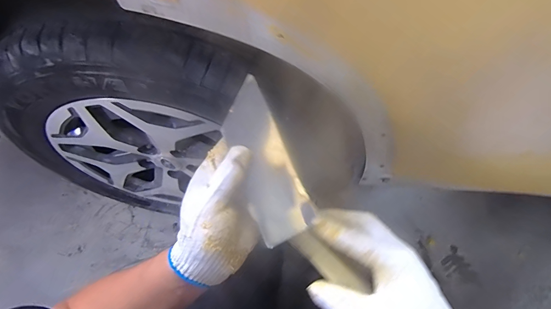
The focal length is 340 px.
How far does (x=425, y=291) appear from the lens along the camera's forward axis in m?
0.289

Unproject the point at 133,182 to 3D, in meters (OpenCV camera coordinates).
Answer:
(-0.367, 0.073, 0.873)

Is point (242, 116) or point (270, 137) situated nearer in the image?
point (270, 137)

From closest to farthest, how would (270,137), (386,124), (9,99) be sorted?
1. (270,137)
2. (386,124)
3. (9,99)

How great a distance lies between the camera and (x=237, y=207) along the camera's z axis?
33.4cm

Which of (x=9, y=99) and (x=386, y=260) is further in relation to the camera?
(x=9, y=99)

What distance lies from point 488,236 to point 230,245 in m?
0.908

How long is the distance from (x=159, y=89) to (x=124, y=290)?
0.266 m

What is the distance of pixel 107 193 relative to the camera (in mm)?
918

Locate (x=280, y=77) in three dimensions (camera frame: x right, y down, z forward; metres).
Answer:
(0.008, -0.116, 0.508)

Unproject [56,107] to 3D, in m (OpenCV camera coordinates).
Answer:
(-0.377, -0.081, 0.582)

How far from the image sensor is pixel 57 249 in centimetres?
100.4

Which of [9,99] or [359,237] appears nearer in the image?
[359,237]

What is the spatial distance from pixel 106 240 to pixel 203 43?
0.794 m

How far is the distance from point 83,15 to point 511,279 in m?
1.159

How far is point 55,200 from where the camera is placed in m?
1.095

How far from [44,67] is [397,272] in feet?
1.707

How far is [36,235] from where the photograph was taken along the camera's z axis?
3.414 ft

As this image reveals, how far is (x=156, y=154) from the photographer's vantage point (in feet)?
2.371

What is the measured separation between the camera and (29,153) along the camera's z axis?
74.0 cm

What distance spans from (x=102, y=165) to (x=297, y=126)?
1.689 ft

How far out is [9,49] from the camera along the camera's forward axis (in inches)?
19.10

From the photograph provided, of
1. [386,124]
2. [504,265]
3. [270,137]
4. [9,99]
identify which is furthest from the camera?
[504,265]
